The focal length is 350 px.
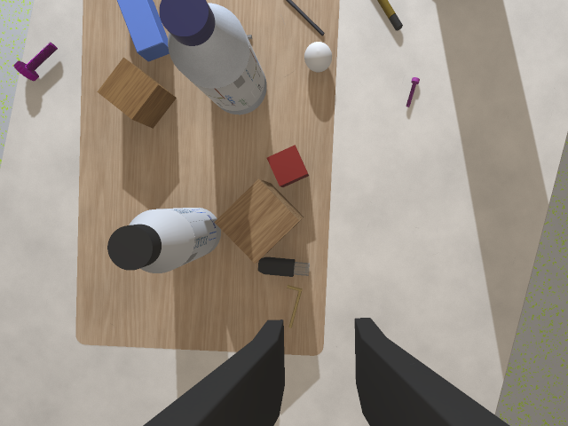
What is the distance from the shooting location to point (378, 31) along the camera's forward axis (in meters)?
0.335

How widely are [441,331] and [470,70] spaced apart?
263 millimetres

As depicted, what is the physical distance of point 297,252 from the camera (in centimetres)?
35.2

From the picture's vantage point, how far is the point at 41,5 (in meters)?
0.373

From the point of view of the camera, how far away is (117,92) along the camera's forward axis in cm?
32.6

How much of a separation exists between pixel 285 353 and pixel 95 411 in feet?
0.675

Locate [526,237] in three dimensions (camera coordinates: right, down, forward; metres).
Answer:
(0.244, 0.024, 0.325)

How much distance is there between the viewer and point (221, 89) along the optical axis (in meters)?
0.276

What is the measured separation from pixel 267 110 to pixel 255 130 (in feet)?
0.076

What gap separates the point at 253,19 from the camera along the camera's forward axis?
34.9 centimetres

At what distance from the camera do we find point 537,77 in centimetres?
31.9

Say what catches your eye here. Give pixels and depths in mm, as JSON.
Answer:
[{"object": "ball", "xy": [318, 57], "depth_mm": 318}, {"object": "plug", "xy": [282, 267], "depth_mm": 339}, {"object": "cube", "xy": [287, 166], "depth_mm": 321}, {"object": "block", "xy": [258, 219], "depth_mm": 287}, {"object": "bottle", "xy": [164, 240], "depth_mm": 258}, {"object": "hex key", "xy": [295, 304], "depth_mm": 351}]

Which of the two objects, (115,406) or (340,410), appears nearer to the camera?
(340,410)

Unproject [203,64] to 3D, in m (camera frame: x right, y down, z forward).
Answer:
(-0.054, -0.102, 0.246)

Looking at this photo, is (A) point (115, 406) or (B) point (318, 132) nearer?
(B) point (318, 132)

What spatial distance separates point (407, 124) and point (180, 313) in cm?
29.9

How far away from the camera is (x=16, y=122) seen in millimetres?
380
